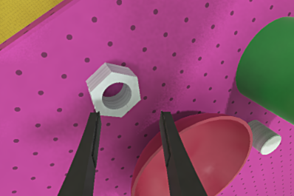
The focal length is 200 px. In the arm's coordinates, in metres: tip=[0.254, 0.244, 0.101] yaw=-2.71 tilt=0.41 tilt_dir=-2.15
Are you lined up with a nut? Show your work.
Nut: pixel (118, 100)
Where the gripper would land: (114, 90)
Error right in the picture ≈ 0.001 m
Error up in the picture ≈ -0.004 m
Picture right, in the arm's axes = (cos(yaw), sin(yaw)) = (cos(-2.71), sin(-2.71)) = (-0.908, -0.418)
Picture up, in the arm's axes = (-sin(yaw), cos(yaw)) = (0.418, -0.908)
Move = error right × picture right + error up × picture up = 0.001 × (-0.908, -0.418) + (-0.004) × (0.418, -0.908) = (-0.003, 0.003) m
Target = tip + move = (0.254, 0.244) + (-0.003, 0.003) = (0.251, 0.247) m
Length of the move = √((-0.003)² + 0.003²) = 0.004 m
Lined up (within 0.02 m)? 0.004 < 0.02, so yes
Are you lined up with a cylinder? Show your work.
Cylinder: pixel (263, 138)
Where the gripper would land: (114, 90)
Error right in the picture ≈ 0.159 m
Error up in the picture ≈ -0.081 m
Picture right, in the arm's axes = (cos(yaw), sin(yaw)) = (cos(-2.71), sin(-2.71)) = (-0.908, -0.418)
Picture up, in the arm's axes = (-sin(yaw), cos(yaw)) = (0.418, -0.908)
Move = error right × picture right + error up × picture up = 0.159 × (-0.908, -0.418) + (-0.081) × (0.418, -0.908) = (-0.178, 0.007) m
Target = tip + move = (0.254, 0.244) + (-0.178, 0.007) = (0.076, 0.251) m
Length of the move = √((-0.178)² + 0.007²) = 0.178 m
Lined up (within 0.02 m)? 0.178 ≥ 0.02, so no
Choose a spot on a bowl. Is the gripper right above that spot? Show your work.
Bowl: pixel (207, 154)
Where the gripper would land: (114, 90)
Error right in the picture ≈ 0.100 m
Error up in the picture ≈ -0.099 m
Picture right, in the arm's axes = (cos(yaw), sin(yaw)) = (cos(-2.71), sin(-2.71)) = (-0.908, -0.418)
Picture up, in the arm's axes = (-sin(yaw), cos(yaw)) = (0.418, -0.908)
Move = error right × picture right + error up × picture up = 0.100 × (-0.908, -0.418) + (-0.099) × (0.418, -0.908) = (-0.132, 0.048) m
Target = tip + move = (0.254, 0.244) + (-0.132, 0.048) = (0.122, 0.292) m
Length of the move = √((-0.132)² + 0.048²) = 0.140 m
Lined up (within 0.02 m)? 0.140 ≥ 0.02, so no
